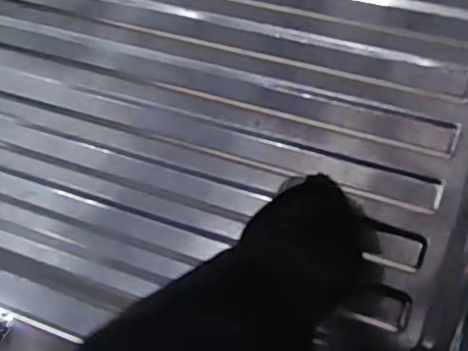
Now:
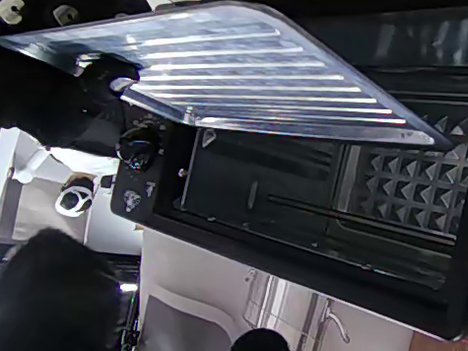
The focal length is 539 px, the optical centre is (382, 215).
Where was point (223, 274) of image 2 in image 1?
hidden
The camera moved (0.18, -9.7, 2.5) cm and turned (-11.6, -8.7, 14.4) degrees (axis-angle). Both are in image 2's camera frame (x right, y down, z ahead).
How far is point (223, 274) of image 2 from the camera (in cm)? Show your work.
Match in image 1: hidden, so can't triangulate
Estimated depth ≈ 94.3 cm
